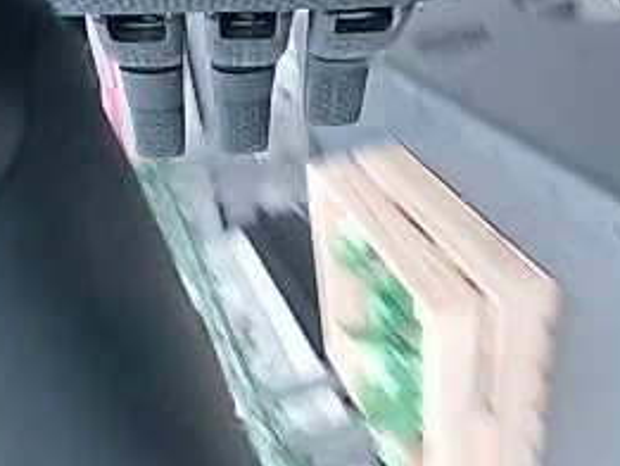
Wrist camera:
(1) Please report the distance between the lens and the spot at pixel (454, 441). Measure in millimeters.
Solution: Its depth is about 891 mm.
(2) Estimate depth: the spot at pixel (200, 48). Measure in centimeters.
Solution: Roughly 16 cm from the viewpoint.
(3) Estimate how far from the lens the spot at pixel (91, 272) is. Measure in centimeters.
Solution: The spot at pixel (91, 272) sits about 6 cm away.
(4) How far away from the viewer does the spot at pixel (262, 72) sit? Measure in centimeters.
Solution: 17 cm from the camera.
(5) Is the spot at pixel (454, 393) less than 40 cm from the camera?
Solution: No.
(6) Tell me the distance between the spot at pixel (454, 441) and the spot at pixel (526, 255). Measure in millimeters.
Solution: Just about 241 mm.
